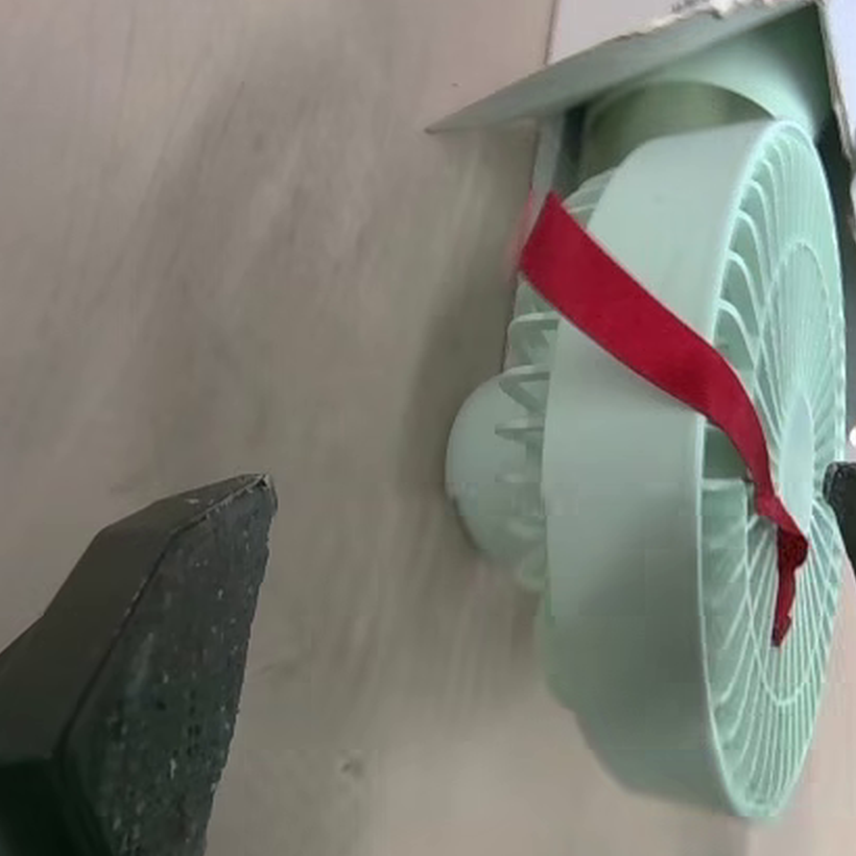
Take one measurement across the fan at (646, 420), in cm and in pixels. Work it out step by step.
Actual size ~ 11.4 cm
Edges: (636, 788), (655, 133)
Size in pixels = sqrt((655 - 636)**2 + (788 - 133)**2) = 655 px
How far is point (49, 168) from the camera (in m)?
0.110
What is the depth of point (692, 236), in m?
0.121
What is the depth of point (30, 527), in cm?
10.7
